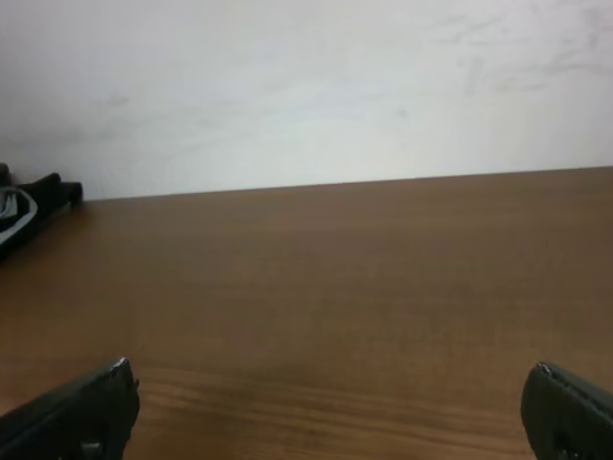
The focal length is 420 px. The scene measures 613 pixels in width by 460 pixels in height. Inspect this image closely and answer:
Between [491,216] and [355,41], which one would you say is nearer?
[491,216]

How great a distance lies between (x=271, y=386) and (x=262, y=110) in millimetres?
434

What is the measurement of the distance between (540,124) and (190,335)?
501 mm

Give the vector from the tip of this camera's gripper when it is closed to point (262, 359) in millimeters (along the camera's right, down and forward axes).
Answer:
(-42, 75, 259)

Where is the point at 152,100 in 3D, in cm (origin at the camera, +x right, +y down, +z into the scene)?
(-24.7, -21.0, 68.0)

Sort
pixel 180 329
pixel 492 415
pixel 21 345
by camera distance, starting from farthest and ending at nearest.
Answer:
pixel 21 345 → pixel 180 329 → pixel 492 415

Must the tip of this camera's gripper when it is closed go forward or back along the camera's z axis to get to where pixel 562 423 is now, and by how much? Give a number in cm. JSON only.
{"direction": "back", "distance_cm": 1.8}

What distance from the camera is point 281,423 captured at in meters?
0.29

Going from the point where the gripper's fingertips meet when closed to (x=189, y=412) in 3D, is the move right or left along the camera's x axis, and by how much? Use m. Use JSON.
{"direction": "left", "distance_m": 0.094}

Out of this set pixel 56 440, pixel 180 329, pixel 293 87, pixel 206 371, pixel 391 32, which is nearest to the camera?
pixel 56 440

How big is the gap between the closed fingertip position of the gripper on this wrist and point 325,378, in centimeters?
24.1

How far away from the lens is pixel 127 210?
74.5cm

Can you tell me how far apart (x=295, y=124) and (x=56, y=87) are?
1.387ft

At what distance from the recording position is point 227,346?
378 millimetres

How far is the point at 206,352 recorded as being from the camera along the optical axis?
37.7 centimetres

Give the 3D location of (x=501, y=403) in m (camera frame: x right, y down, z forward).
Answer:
(0.131, 0.116, 0.270)

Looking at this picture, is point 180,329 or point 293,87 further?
point 293,87

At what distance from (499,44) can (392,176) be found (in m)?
0.23

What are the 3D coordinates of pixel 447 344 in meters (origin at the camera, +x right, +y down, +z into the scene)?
(0.113, 0.091, 0.324)

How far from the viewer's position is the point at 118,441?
8.9 centimetres

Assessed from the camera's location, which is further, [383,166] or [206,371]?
[383,166]

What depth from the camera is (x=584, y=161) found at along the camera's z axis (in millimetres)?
537

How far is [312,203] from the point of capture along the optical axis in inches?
24.08

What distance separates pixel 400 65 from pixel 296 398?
435 mm

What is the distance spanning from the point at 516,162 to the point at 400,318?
0.34 m

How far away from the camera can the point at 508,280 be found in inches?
14.74

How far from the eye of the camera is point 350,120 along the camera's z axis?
23.71 inches
